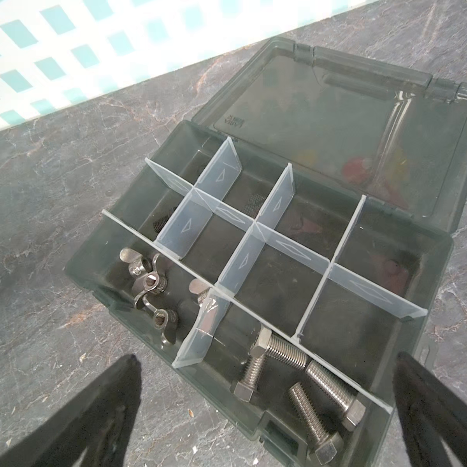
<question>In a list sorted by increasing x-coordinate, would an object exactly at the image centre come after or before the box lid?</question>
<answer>Before.</answer>
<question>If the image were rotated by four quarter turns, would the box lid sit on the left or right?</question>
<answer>Right.</answer>
